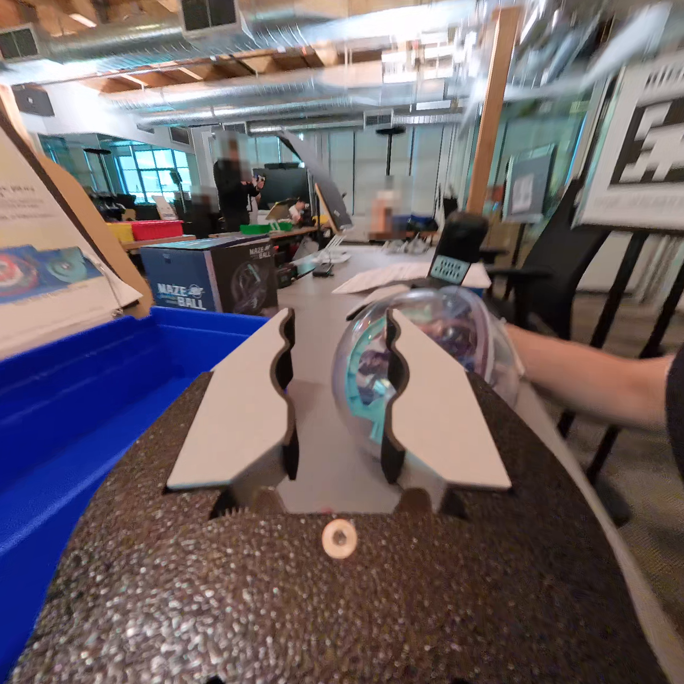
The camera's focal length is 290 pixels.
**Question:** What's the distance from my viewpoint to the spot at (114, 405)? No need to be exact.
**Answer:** 34cm

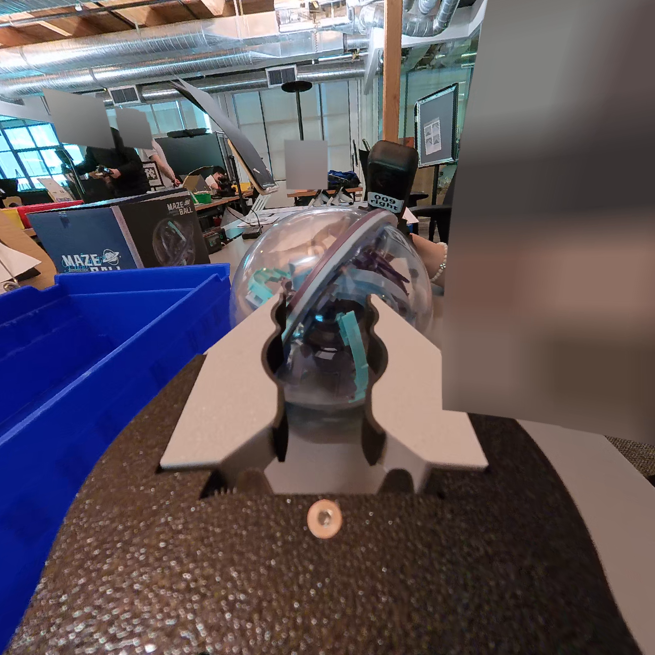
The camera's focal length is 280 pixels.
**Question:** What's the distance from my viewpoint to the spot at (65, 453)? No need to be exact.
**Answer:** 13cm

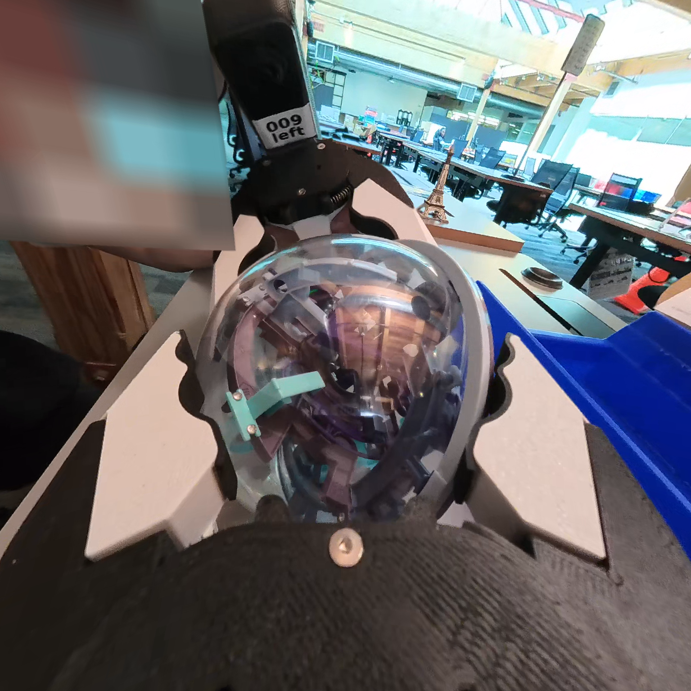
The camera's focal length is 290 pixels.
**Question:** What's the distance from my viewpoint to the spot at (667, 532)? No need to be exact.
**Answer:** 6cm

